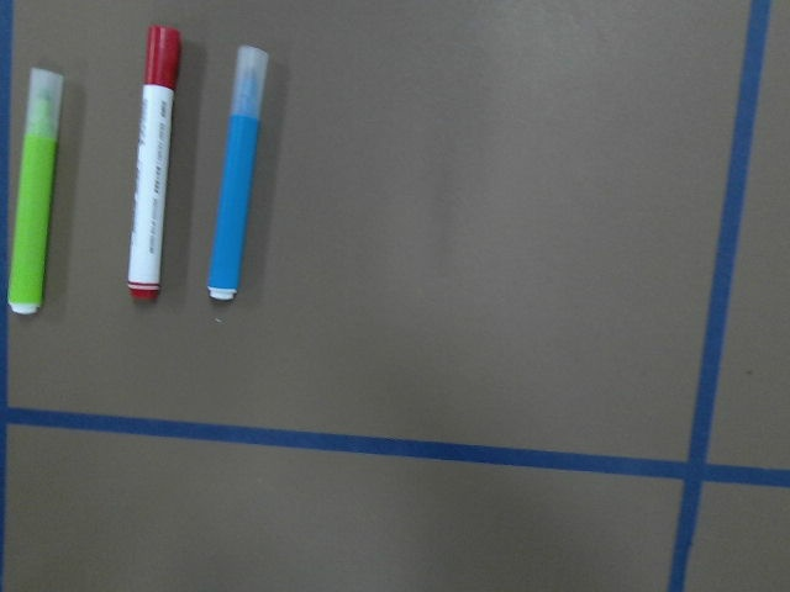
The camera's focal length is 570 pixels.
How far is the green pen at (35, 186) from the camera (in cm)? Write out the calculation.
Physical size ≈ 13.6 cm
Edge pixels: (24, 314), (46, 70)
Size in the image = √((46 − 24)² + (314 − 70)²) = 245 px
Distance = focal length × physical size ÷ size in the image = 570 × 13.6 ÷ 245 = 31.6 cm
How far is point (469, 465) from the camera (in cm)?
32.8
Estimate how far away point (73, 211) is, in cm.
32.1
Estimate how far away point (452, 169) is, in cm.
31.2
